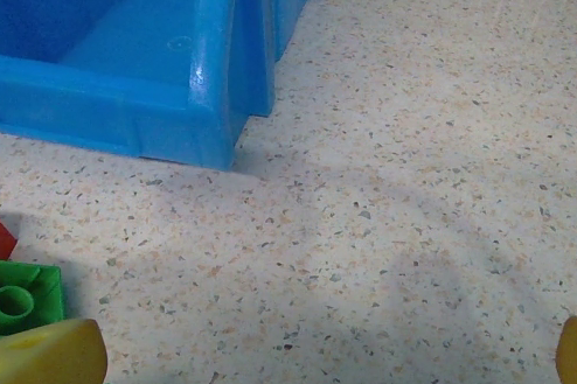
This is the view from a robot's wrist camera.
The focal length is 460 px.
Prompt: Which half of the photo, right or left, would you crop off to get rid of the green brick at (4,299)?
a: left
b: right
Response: a

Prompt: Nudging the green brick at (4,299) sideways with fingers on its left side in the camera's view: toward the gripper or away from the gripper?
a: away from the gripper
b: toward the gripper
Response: b

